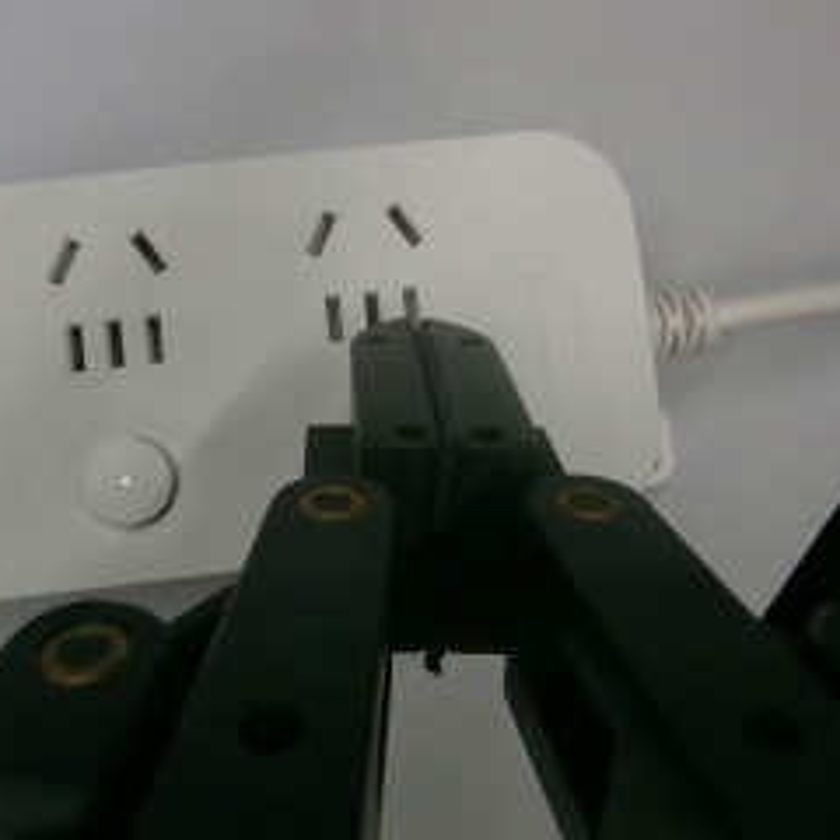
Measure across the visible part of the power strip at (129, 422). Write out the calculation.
Actual span ≈ 6.7 cm
Opposite edges: (103, 175), (147, 578)
Apparent span = √((147 − 103)² + (578 − 175)²) = 405 px
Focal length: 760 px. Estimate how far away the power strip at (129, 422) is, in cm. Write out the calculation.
Distance from the camera = focal length × actual span ÷ apparent span = 760 × 6.7 ÷ 405 = 12.6 cm
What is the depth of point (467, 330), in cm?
12.0
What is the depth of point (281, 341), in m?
0.126
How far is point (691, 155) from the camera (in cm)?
16.2
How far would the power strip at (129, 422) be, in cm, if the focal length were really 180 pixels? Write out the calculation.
Distance from the camera = focal length × actual span ÷ apparent span = 180 × 6.7 ÷ 405 = 3.0 cm
